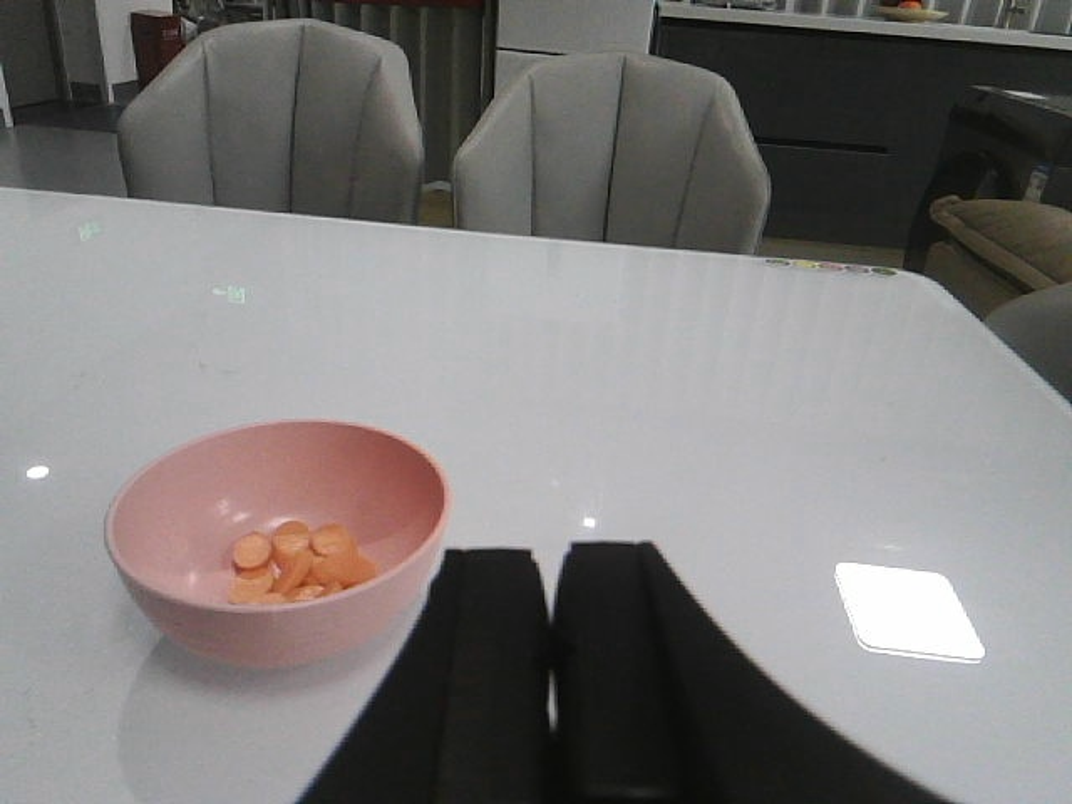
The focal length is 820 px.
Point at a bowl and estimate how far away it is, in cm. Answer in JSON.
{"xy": [247, 478], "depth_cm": 38.5}
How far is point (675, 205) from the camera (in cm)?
130.8
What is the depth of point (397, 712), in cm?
8.2
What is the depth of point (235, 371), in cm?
57.4
